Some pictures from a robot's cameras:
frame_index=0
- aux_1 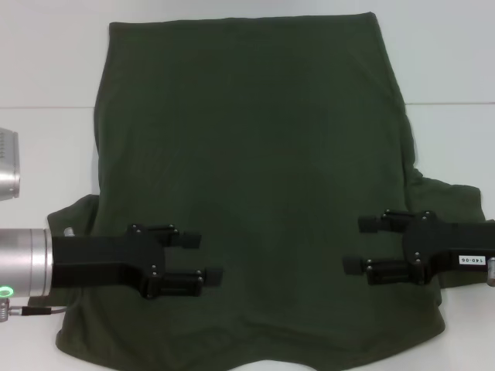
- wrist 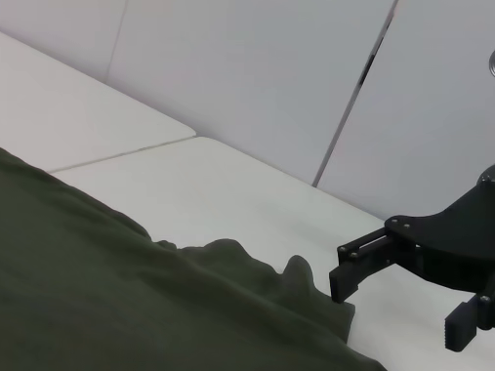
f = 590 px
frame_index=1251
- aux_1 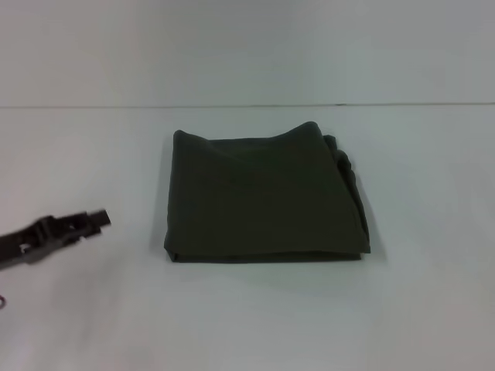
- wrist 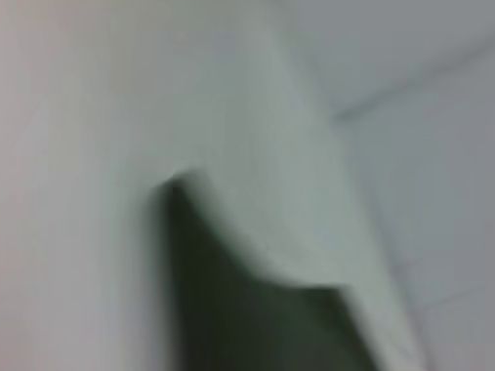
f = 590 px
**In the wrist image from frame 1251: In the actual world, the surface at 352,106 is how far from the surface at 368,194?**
21.4cm

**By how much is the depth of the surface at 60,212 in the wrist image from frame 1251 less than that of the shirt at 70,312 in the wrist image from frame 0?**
11.4cm

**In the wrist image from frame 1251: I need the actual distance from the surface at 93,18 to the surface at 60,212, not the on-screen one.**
16.2cm

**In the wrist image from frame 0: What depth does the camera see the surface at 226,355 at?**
41.0cm

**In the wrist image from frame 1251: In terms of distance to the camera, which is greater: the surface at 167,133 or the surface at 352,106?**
the surface at 352,106

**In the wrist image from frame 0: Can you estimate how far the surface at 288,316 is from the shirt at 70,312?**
17.1cm

